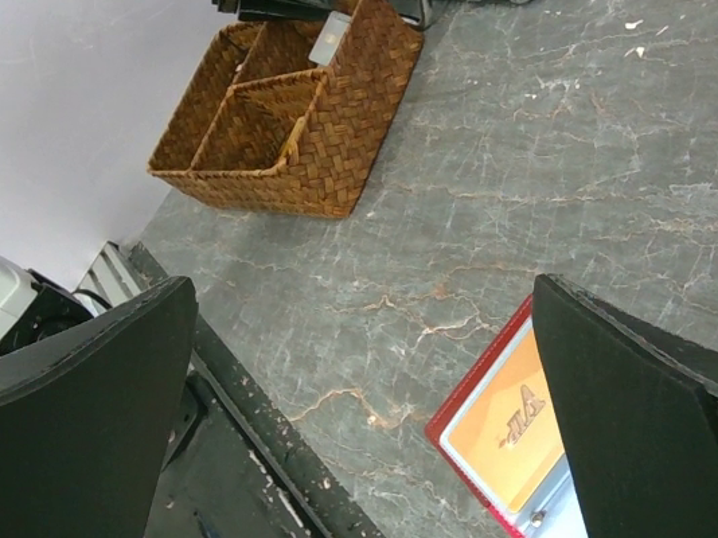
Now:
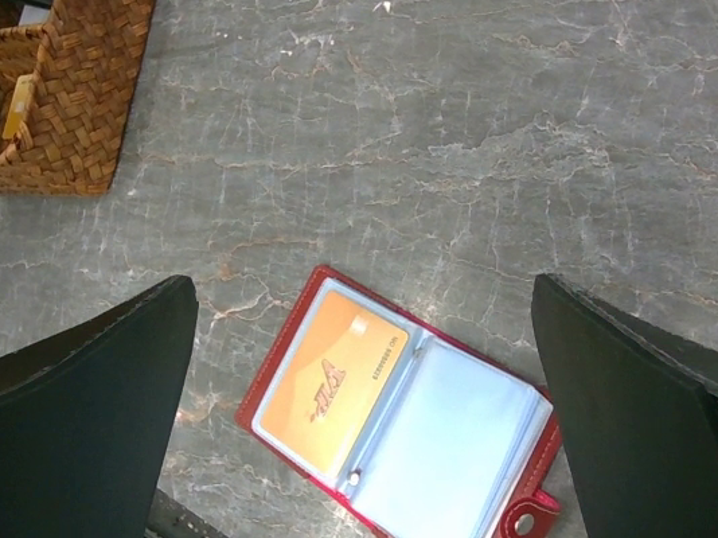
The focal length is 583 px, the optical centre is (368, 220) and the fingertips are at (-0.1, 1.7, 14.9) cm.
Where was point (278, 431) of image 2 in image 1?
[465, 451]
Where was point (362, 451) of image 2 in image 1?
[551, 492]
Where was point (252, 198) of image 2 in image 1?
[477, 225]
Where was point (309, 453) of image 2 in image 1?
[493, 481]
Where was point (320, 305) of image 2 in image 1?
[528, 331]
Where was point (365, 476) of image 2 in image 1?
[548, 519]
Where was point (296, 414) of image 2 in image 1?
[486, 437]
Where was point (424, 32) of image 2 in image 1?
[678, 74]
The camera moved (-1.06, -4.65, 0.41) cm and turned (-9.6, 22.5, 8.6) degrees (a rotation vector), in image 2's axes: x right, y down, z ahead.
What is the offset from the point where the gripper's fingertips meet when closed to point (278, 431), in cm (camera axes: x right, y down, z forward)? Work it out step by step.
Match in image 1: (465, 451)
Lens distortion: small
Without the rotation = (465, 451) rotated by (9.6, -22.5, -8.6) degrees = (259, 345)
Disparity in y = 345 - 431 = -86 px
Pixels from centre = 345 - 220 = 125 px
Depth = (focal length × move down - pixels from centre × move ahead) / disparity = (583 × (-4.65) - 125 × 0.41) / (-86) = (-2710.95 - 51.25) / (-86) = -2762.2 / (-86) = 32.1 cm
Right of the camera = (x - centre x) × depth / focal length = (278 - 368) × 32.1 / 583 = -5.0 cm
Down from the camera = (y - centre y) × depth / focal length = (431 - 220) × 32.1 / 583 = 11.6 cm
From the fingertips = (right, down, depth) - fingertips = (-5.0, 11.6, 32.1) - (-0.1, 1.7, 14.9) = (-4.9, 9.9, 17.2) cm
Between the fingers? no
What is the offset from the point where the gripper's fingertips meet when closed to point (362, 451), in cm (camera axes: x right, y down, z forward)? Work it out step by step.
Match in image 1: (551, 492)
Lens distortion: small
Without the rotation = (551, 492) rotated by (9.6, -22.5, -8.6) degrees = (340, 359)
Disparity in y = 359 - 451 = -92 px
Pixels from centre = 359 - 220 = 139 px
Depth = (focal length × move down - pixels from centre × move ahead) / disparity = (583 × (-4.65) - 139 × 0.41) / (-92) = (-2710.95 - 56.99) / (-92) = -2767.94 / (-92) = 30.1 cm
Right of the camera = (x - centre x) × depth / focal length = (362 - 368) × 30.1 / 583 = -0.3 cm
Down from the camera = (y - centre y) × depth / focal length = (451 - 220) × 30.1 / 583 = 11.9 cm
From the fingertips = (right, down, depth) - fingertips = (-0.3, 11.9, 30.1) - (-0.1, 1.7, 14.9) = (-0.2, 10.2, 15.2) cm
Between the fingers? no
